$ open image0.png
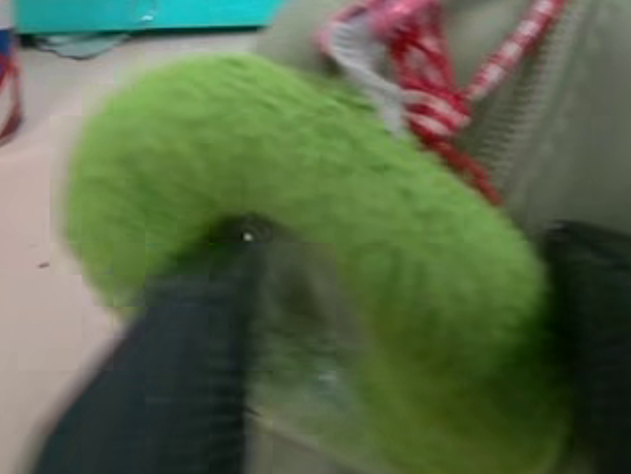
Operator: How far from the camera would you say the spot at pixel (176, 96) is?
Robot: 9.9 centimetres
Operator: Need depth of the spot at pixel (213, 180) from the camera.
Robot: 9.7 centimetres
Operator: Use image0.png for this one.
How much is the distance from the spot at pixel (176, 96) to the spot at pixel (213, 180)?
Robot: 1.2 centimetres
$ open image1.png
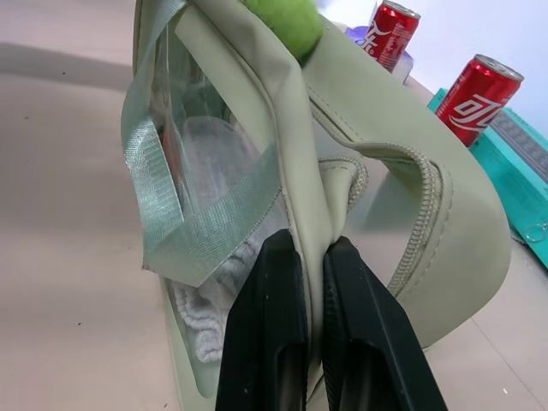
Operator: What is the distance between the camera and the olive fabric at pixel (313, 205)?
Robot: 8.2 centimetres
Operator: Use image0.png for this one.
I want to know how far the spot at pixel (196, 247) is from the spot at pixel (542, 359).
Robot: 4.5 centimetres
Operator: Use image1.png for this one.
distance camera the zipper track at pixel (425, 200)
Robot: 8.5 centimetres
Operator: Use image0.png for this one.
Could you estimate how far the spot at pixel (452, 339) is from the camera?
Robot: 9.1 centimetres
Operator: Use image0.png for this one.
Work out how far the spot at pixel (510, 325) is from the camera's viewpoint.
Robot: 9.2 centimetres
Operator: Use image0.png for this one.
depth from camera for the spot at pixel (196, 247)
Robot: 10.2 centimetres
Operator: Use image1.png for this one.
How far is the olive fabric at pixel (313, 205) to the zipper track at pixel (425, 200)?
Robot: 2.9 centimetres
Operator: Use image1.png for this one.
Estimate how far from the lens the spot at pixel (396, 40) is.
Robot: 43.2 centimetres
